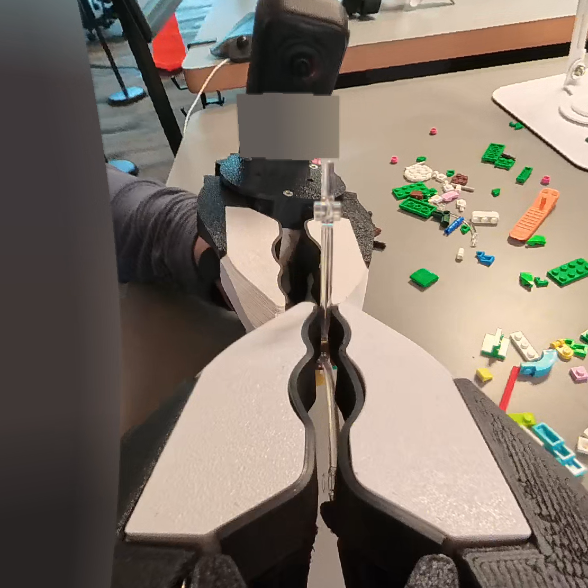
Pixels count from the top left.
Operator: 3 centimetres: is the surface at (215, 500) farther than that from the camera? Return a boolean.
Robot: true
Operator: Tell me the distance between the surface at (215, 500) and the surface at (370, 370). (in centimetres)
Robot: 4.3 centimetres
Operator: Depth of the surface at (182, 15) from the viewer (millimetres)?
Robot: 3838 millimetres
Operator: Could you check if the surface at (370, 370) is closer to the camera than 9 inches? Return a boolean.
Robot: true
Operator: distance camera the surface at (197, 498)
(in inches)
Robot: 2.6 inches
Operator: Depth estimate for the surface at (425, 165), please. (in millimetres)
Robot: 453 millimetres
